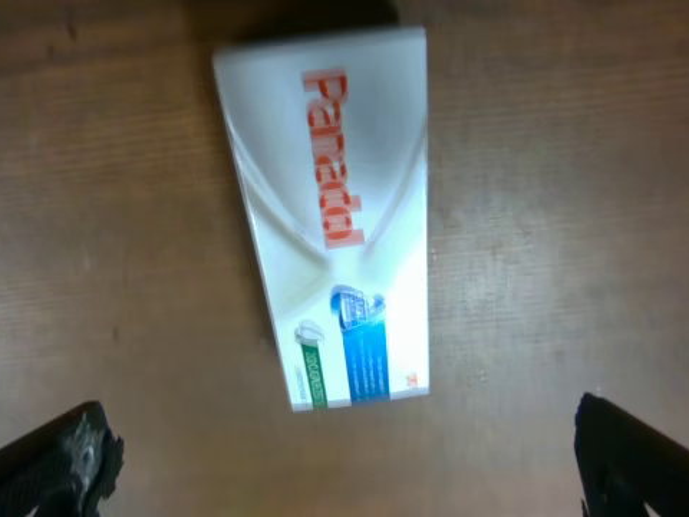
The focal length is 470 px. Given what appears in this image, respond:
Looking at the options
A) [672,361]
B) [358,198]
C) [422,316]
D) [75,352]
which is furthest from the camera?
[672,361]

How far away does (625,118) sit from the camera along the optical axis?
15.1 cm

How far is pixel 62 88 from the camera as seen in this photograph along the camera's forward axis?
0.129 metres

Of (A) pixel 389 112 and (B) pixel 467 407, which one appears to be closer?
(A) pixel 389 112

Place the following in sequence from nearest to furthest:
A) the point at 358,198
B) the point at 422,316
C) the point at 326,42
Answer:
the point at 326,42 < the point at 358,198 < the point at 422,316

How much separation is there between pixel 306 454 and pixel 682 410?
0.179m

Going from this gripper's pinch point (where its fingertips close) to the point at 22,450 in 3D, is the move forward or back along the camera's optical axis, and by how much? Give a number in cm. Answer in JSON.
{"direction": "back", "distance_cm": 2.4}

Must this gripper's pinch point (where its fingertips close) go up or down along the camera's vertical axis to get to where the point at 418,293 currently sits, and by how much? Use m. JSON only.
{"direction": "up", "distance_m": 0.023}

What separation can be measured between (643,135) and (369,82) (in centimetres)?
10.0

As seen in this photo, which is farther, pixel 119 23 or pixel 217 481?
pixel 217 481

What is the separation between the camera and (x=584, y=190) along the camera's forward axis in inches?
6.38

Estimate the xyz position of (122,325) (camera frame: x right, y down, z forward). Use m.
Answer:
(-0.083, 0.025, 0.171)

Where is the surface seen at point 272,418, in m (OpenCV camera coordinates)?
(-0.032, 0.070, 0.202)

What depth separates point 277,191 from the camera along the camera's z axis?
126mm

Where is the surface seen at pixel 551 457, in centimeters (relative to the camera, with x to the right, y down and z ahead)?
(10.3, 9.9, 23.4)

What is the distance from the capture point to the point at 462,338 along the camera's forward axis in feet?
0.622

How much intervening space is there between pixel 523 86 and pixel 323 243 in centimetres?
7.7

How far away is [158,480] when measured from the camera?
0.709 ft

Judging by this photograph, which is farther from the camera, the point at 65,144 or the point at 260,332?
the point at 260,332

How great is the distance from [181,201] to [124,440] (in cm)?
12.0

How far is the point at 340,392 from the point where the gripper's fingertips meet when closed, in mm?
74

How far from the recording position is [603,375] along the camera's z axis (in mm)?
209

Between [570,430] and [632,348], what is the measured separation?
0.168 ft

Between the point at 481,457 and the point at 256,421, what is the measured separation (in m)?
0.112

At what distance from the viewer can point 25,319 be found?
0.541 feet

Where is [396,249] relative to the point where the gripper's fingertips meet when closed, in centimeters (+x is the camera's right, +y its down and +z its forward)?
(2.0, -3.7, 4.5)

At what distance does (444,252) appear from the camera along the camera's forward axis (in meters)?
0.169
